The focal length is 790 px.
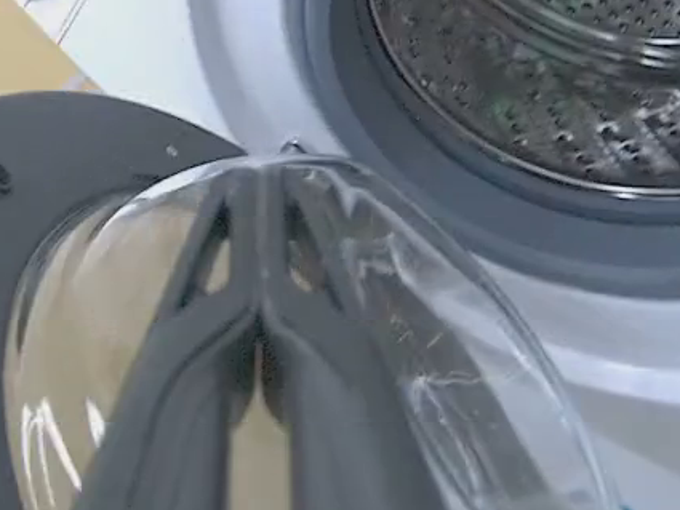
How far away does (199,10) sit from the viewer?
19.26 inches

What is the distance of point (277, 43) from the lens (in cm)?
49.9

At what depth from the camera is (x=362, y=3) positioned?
0.499 m

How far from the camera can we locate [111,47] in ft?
1.797

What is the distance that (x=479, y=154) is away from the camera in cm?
59.1

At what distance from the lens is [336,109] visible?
0.515m

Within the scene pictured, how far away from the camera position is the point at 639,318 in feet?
1.774
